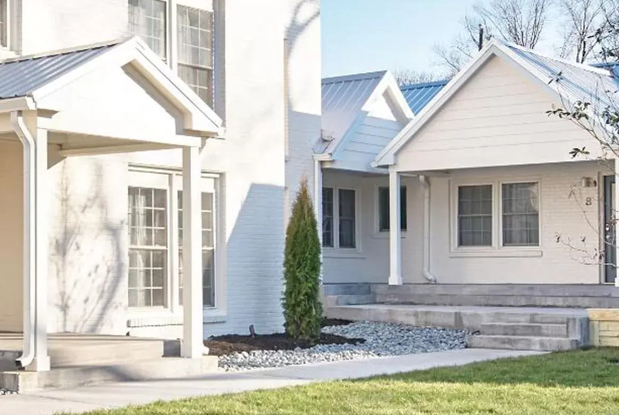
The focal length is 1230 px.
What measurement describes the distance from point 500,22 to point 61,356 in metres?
45.2

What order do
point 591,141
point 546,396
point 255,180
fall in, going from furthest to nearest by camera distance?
1. point 591,141
2. point 255,180
3. point 546,396

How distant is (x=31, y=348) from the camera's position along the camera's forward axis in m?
12.6

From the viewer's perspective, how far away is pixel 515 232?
26.0 meters

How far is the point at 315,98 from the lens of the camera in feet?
74.8

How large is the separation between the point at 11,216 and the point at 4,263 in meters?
0.64

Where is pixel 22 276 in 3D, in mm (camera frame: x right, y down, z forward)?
(-3611, 865, 15231)

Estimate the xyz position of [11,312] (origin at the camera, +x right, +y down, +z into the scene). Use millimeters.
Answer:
(-3817, 1348, 15479)

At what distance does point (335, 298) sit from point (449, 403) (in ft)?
41.0

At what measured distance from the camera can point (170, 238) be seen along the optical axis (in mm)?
15352

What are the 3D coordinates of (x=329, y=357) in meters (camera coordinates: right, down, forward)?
(0.26, 2.04, 16.89)

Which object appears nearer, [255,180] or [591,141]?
[255,180]

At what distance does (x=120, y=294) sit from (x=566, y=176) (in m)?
11.9

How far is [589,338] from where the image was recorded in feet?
64.7

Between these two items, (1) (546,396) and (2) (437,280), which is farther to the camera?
(2) (437,280)

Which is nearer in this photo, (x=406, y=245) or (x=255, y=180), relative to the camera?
(x=255, y=180)

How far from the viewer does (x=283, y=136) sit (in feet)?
65.5

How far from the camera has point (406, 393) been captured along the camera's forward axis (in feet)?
41.1

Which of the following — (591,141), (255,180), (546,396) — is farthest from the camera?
(591,141)

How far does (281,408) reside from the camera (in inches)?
441

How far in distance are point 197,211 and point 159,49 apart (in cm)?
387

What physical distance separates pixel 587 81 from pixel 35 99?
16507 mm

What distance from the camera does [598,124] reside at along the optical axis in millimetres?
22502
